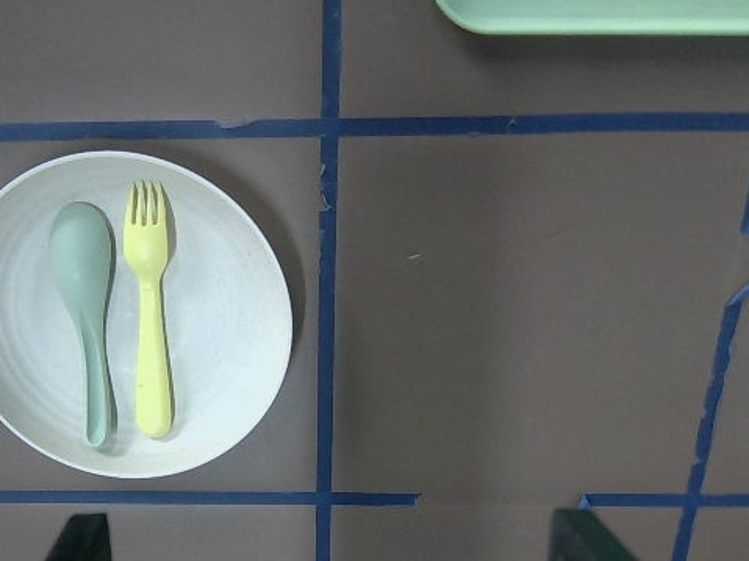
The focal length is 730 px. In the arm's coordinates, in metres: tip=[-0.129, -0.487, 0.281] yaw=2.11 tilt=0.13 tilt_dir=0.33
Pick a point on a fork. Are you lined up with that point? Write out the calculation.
Fork: pixel (146, 221)
Where the gripper would land: (318, 255)
Gap right in the image ≈ -0.098 m
Gap up in the image ≈ 0.023 m
Image right, in the arm's axes = (cos(yaw), sin(yaw)) = (cos(2.11), sin(2.11)) = (-0.513, 0.858)
Image up, in the arm's axes = (-sin(yaw), cos(yaw)) = (-0.858, -0.513)
Move = gap right · image right + gap up · image up = -0.098 · (-0.513, 0.858) + 0.023 · (-0.858, -0.513) = (0.031, -0.096) m
Target = tip + move = (-0.129, -0.487) + (0.031, -0.096) = (-0.098, -0.583) m
Distance to move = √(0.031² + (-0.096)²) = 0.101 m
Lined up (within 0.02 m)? 0.101 ≥ 0.02, so no
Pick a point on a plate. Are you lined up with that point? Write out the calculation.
Plate: pixel (225, 297)
Where the gripper would land: (318, 255)
Gap right in the image ≈ -0.056 m
Gap up in the image ≈ -0.025 m
Image right, in the arm's axes = (cos(yaw), sin(yaw)) = (cos(2.11), sin(2.11)) = (-0.513, 0.858)
Image up, in the arm's axes = (-sin(yaw), cos(yaw)) = (-0.858, -0.513)
Move = gap right · image right + gap up · image up = -0.056 · (-0.513, 0.858) + (-0.025) · (-0.858, -0.513) = (0.050, -0.035) m
Target = tip + move = (-0.129, -0.487) + (0.050, -0.035) = (-0.079, -0.522) m
Distance to move = √(0.050² + (-0.035)²) = 0.061 m
Lined up (within 0.02 m)? 0.061 ≥ 0.02, so no
